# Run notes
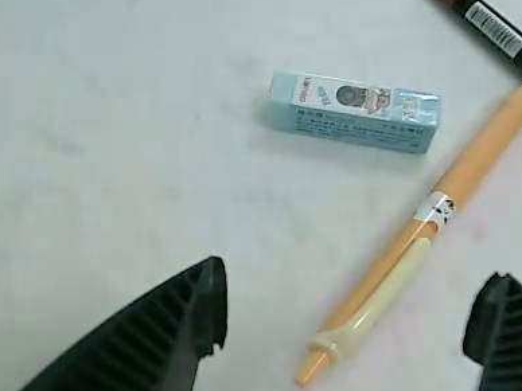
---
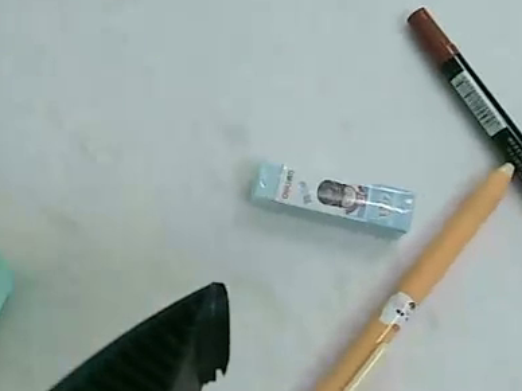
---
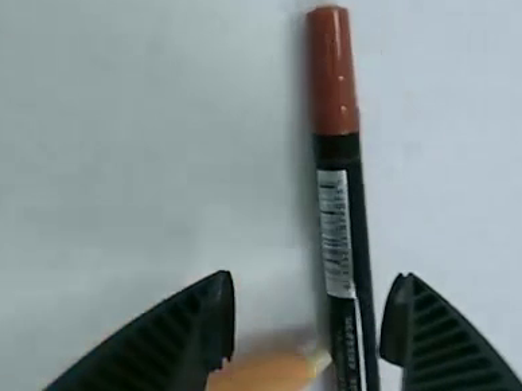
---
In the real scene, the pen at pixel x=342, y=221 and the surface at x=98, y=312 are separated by 6.3cm, point to point.
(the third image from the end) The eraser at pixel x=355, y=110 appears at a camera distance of 19.5cm.
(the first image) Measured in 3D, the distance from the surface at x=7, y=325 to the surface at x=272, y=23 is 14.4cm.
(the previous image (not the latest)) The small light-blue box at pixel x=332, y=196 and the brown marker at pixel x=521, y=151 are 7.1cm apart.
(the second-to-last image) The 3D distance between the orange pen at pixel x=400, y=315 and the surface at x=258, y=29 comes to 11.9cm.
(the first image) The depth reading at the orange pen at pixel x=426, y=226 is 18.0cm.
